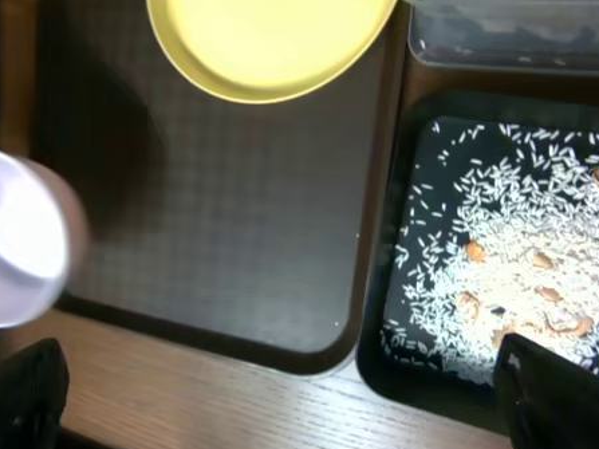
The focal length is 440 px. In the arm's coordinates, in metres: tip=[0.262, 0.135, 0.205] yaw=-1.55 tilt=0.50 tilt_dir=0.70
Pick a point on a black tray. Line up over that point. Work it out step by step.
Black tray: pixel (229, 189)
Where the gripper would land: (374, 255)
Gap right in the picture ≈ -0.108 m
Gap up in the picture ≈ 0.044 m
Picture right, in the arm's axes = (cos(yaw), sin(yaw)) = (cos(-1.55), sin(-1.55)) = (0.021, -1.000)
Picture up, in the arm's axes = (-sin(yaw), cos(yaw)) = (1.000, 0.021)
Move = gap right × picture right + gap up × picture up = -0.108 × (0.021, -1.000) + 0.044 × (1.000, 0.021) = (0.042, 0.109) m
New position = tip + move = (0.262, 0.135) + (0.042, 0.109) = (0.304, 0.244) m
Distance to move = √(0.042² + 0.109²) = 0.117 m
Lined up already (within 0.02 m)? 0.117 ≥ 0.02, so no
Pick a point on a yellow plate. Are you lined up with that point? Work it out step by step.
Yellow plate: pixel (263, 35)
Where the gripper would land: (374, 255)
Gap right in the picture ≈ -0.080 m
Gap up in the picture ≈ 0.154 m
Picture right, in the arm's axes = (cos(yaw), sin(yaw)) = (cos(-1.55), sin(-1.55)) = (0.021, -1.000)
Picture up, in the arm's axes = (-sin(yaw), cos(yaw)) = (1.000, 0.021)
Move = gap right × picture right + gap up × picture up = -0.080 × (0.021, -1.000) + 0.154 × (1.000, 0.021) = (0.152, 0.083) m
New position = tip + move = (0.262, 0.135) + (0.152, 0.083) = (0.414, 0.218) m
Distance to move = √(0.152² + 0.083²) = 0.173 m
Lined up (within 0.02 m)? 0.173 ≥ 0.02, so no
